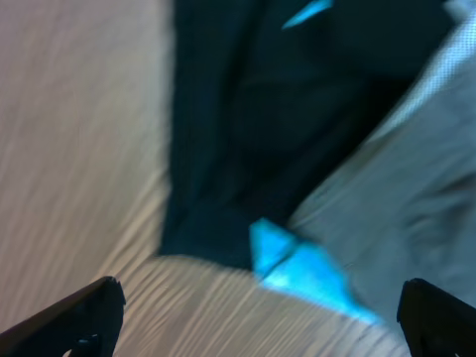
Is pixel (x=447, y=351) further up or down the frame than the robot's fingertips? down
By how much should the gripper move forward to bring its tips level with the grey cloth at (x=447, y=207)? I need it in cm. around 7.7 cm
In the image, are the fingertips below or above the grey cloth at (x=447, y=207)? below
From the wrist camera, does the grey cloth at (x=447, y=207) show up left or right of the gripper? right
